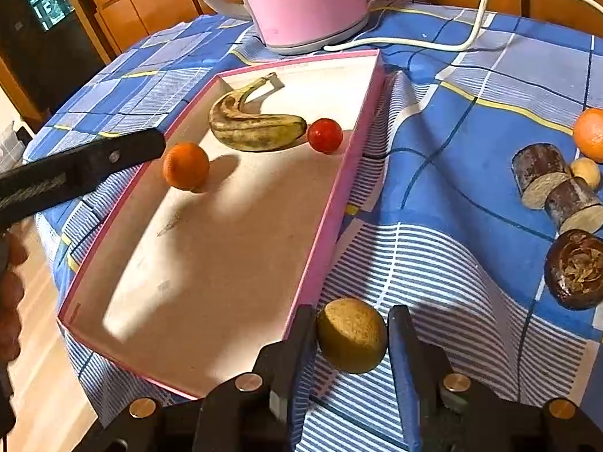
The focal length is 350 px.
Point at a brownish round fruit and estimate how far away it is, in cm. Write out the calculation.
Location: (351, 326)
Edges: (351, 297), (351, 373)
Size in pixels = 373 - 297 = 76 px
Actual size: about 2.6 cm
Depth = focal length * actual size / size in pixels = 350 * 2.6 / 76 = 12.0 cm
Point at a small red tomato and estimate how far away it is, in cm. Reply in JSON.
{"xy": [325, 134], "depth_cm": 24.3}
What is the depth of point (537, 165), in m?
0.182
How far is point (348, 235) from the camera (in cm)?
21.2
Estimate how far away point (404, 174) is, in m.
0.204
